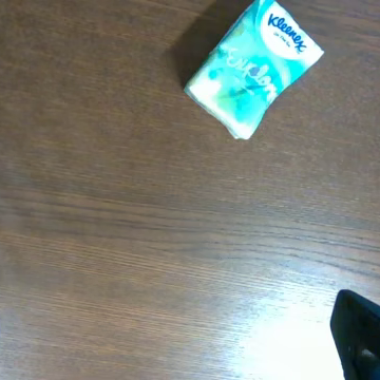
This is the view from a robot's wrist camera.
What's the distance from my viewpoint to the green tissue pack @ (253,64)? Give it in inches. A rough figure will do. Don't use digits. Eight inches
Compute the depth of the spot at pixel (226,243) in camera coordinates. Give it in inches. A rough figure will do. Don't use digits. Eleven inches
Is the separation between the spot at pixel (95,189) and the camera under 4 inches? Nope
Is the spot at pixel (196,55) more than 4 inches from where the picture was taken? Yep
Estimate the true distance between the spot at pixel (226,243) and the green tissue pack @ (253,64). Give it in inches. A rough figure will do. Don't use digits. Five inches
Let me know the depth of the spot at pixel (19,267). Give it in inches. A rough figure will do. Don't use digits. Ten inches
